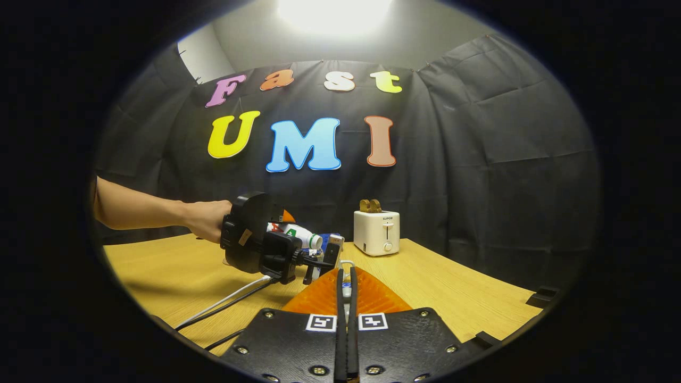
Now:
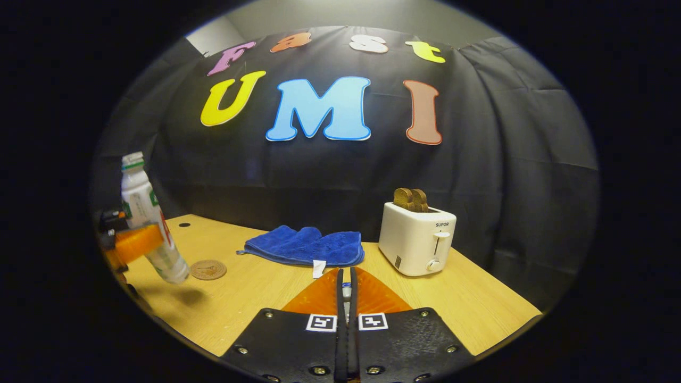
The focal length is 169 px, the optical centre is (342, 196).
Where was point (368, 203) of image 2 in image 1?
[343, 214]
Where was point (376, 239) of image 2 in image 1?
[352, 239]
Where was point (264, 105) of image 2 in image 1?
[260, 140]
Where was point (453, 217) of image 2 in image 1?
[397, 213]
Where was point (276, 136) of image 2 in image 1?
[274, 168]
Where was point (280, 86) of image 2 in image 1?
[272, 126]
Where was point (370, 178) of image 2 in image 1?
[342, 195]
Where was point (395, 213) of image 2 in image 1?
[359, 216]
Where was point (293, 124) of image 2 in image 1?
[286, 159]
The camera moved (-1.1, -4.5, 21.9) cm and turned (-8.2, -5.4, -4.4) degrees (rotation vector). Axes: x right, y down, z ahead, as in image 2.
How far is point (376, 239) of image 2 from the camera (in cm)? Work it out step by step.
Match in image 1: (352, 239)
Lens distortion: too large to triangulate
Depth ≈ 56.1 cm
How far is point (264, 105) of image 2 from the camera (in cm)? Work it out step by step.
Match in image 1: (260, 140)
Lens distortion: too large to triangulate
Depth ≈ 51.1 cm
